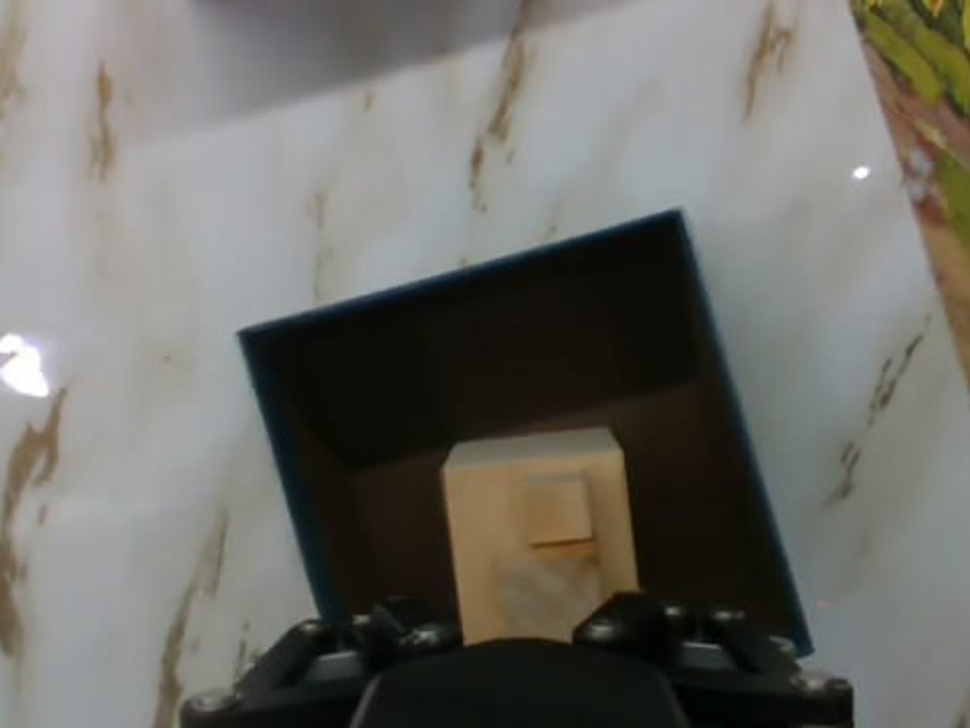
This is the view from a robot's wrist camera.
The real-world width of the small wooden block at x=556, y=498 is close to 0.020 meters.
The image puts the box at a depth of 0.352 meters.
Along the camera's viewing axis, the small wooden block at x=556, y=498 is 0.276 meters out.
